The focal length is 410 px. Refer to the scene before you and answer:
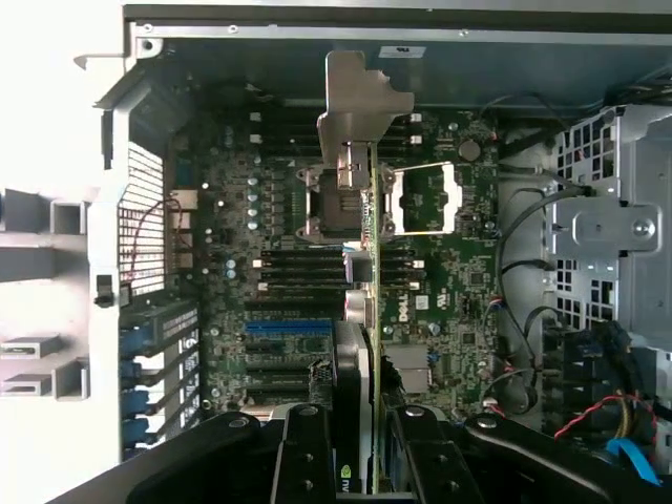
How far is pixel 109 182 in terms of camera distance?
253mm

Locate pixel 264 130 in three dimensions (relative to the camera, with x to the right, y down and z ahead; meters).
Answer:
(-0.066, -0.116, 0.381)

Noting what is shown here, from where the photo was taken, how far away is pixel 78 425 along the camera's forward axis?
0.40 metres

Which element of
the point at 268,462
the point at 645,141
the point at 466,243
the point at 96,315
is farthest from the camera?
the point at 466,243

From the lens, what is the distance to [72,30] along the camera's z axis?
23.8cm

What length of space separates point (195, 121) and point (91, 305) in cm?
21.4

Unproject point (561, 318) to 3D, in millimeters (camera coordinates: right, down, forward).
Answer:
(214, 59, 389)

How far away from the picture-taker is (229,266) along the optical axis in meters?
0.38

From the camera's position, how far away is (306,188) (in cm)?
38.9

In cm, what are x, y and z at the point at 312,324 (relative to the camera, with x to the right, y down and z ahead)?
(-2.1, 6.4, 39.1)

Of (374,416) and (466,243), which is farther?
(466,243)

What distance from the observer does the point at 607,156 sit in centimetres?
33.4

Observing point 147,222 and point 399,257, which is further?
point 399,257

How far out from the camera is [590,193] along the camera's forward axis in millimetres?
344

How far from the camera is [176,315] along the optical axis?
32.6 cm

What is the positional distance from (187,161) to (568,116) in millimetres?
366

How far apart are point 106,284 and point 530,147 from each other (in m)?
0.40

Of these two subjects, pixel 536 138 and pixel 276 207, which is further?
pixel 536 138

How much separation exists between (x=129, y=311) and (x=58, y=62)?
0.29 m

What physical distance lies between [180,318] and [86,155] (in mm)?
203

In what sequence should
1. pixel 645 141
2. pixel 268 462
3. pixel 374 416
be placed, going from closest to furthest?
pixel 268 462 < pixel 374 416 < pixel 645 141

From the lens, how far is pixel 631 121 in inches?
12.60

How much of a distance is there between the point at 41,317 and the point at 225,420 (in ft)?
1.31
